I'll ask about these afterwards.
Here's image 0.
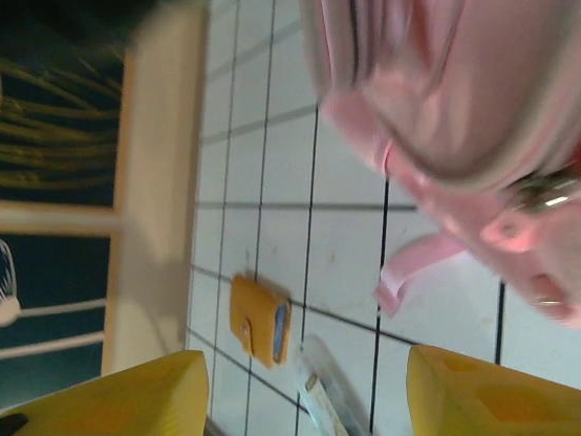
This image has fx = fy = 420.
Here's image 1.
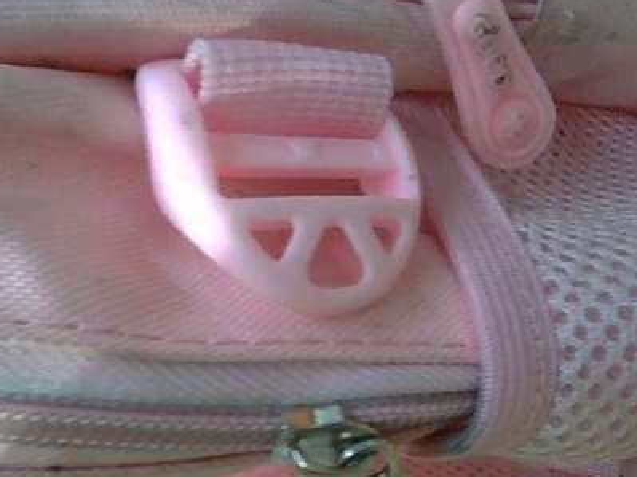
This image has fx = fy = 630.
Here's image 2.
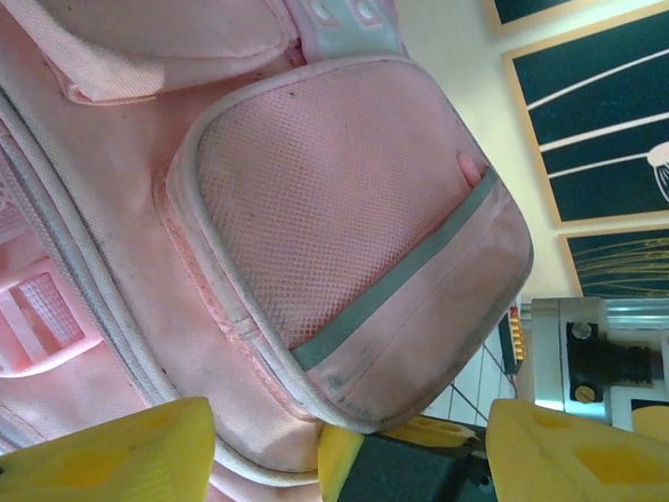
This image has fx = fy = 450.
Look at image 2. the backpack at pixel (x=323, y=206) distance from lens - 18.1cm
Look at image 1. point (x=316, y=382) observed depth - 7.7cm
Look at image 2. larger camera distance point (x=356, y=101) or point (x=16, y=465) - point (x=356, y=101)
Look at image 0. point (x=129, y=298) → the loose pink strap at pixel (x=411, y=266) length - 53.2cm
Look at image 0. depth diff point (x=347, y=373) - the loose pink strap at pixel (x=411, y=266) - 5.1cm
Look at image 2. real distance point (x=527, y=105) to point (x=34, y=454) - 59.1cm
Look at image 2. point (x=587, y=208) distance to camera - 66.3cm
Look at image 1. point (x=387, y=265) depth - 8.3cm
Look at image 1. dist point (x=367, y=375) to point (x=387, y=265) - 1.5cm
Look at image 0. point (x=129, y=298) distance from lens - 68.9cm
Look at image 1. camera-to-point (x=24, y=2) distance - 8.1cm
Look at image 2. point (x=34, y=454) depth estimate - 6.8cm
